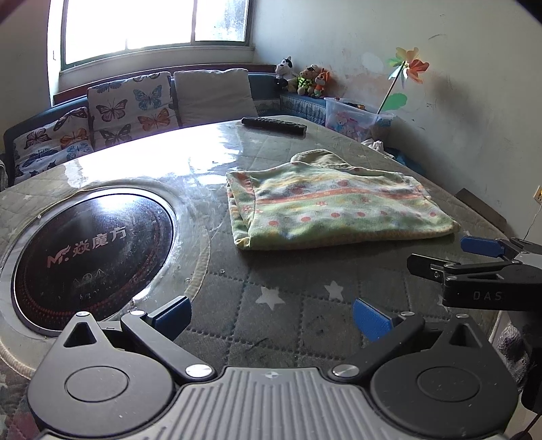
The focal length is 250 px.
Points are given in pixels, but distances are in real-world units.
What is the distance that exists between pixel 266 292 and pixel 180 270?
0.083 metres

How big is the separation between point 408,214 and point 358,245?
3.86 inches

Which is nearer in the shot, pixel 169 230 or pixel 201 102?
pixel 169 230

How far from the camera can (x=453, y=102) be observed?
1.052 m

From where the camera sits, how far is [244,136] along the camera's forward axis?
53.1cm

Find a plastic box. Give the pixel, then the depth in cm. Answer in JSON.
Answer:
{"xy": [356, 117], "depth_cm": 141.3}

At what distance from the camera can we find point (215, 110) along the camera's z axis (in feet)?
5.433

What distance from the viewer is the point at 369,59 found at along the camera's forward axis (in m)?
1.383

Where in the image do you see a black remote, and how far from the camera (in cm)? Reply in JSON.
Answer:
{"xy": [274, 125], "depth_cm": 58.6}

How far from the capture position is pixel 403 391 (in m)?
0.047

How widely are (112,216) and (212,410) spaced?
31.5 centimetres

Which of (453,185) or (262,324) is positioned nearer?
(262,324)

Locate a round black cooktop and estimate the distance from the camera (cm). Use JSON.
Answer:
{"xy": [90, 249], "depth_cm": 23.3}

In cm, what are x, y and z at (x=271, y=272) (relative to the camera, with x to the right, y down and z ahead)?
(-0.2, 3.3, 23.6)

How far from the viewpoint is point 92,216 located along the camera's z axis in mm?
278

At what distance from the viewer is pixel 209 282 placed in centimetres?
21.9

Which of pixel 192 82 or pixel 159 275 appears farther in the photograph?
pixel 192 82

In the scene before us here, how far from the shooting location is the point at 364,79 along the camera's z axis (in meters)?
1.496

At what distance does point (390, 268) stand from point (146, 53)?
2.681 m

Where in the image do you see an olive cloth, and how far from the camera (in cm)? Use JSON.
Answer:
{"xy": [318, 156], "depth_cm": 41.5}

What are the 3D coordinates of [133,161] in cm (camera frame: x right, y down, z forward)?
(-26.2, -14.3, 40.7)
